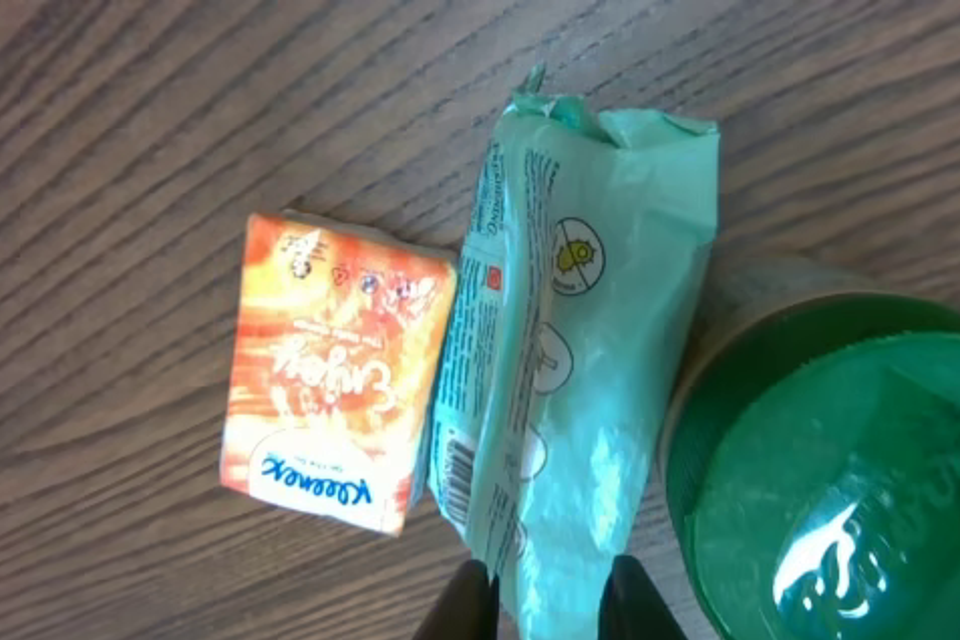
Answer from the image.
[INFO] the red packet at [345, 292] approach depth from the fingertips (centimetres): 7.7
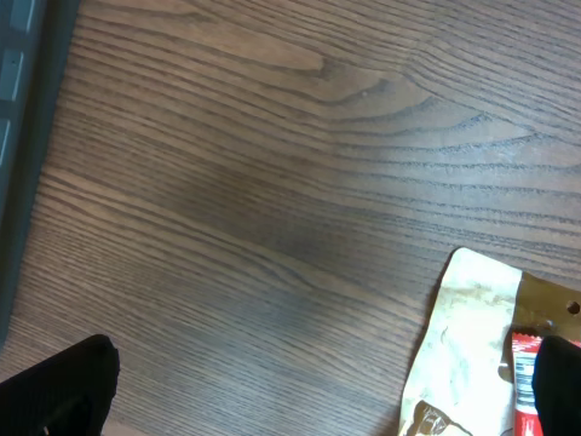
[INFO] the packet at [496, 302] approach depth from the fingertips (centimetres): 12.3
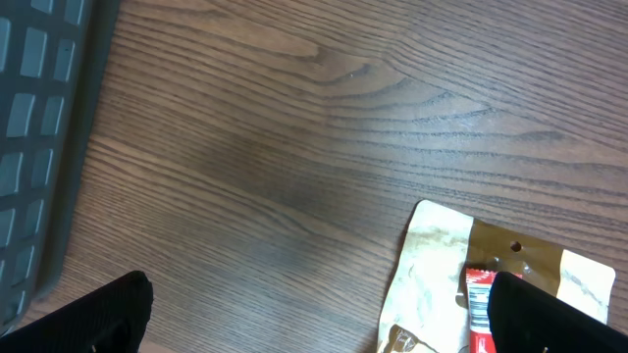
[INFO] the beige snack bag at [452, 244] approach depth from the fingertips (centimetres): 12.4
